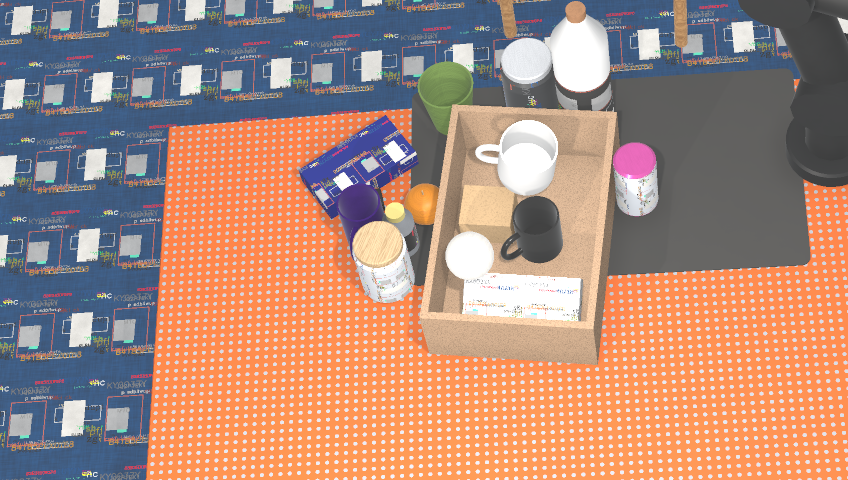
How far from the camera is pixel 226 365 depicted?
3.210 metres

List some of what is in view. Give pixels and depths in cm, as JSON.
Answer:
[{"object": "bottle", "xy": [581, 62], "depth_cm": 312.2}, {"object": "jar", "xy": [528, 75], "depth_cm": 323.0}]

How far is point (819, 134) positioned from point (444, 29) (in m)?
1.605

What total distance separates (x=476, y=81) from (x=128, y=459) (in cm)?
112.9

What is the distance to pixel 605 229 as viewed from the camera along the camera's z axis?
312.6 cm

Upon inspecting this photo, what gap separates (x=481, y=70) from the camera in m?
4.563

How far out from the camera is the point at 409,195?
3.255 m

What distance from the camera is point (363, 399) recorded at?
10.337ft

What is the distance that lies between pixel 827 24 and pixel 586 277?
550 millimetres

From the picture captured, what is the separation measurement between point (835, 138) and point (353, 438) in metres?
0.868

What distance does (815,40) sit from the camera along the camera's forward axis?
2962mm

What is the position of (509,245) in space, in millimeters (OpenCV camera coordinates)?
(132, 8, 3168)

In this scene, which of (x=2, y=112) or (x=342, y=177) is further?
(x=2, y=112)

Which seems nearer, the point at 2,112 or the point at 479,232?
the point at 479,232

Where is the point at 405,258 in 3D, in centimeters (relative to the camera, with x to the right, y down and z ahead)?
(-2.8, 2.8, 315.2)

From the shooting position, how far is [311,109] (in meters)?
4.570

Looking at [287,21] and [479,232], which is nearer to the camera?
[479,232]

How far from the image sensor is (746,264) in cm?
317.9
